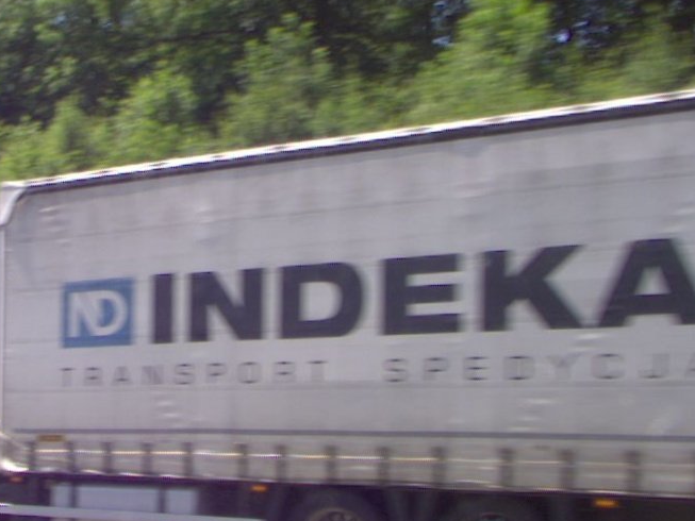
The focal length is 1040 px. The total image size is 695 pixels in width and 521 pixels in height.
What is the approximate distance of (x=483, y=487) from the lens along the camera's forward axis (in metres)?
9.25

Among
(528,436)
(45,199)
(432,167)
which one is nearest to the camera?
(528,436)

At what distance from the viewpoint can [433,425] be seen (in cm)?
941

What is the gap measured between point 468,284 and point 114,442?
148 inches

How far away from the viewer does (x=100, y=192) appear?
35.5 feet

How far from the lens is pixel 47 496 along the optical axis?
10693mm

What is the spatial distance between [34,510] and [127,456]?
131 cm

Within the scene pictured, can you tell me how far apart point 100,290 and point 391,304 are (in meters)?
3.04

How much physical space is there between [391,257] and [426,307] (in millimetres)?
539

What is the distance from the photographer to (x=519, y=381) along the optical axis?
9.25 meters

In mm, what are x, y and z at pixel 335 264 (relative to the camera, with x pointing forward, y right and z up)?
(9873, -122, -34)

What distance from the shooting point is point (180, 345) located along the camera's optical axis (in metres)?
10.3

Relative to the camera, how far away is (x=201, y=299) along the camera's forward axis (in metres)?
10.3

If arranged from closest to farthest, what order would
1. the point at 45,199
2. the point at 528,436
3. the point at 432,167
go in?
the point at 528,436 < the point at 432,167 < the point at 45,199

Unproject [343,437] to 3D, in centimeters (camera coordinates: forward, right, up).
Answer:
(965, -3, -153)

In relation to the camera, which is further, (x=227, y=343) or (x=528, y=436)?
(x=227, y=343)

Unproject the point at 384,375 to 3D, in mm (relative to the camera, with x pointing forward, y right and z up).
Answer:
(9579, 316, -984)

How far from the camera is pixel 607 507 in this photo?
9.71 meters

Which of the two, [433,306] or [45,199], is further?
[45,199]

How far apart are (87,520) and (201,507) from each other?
53.3 inches

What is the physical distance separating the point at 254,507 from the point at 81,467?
1.94 m

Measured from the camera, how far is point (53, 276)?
10.9 m
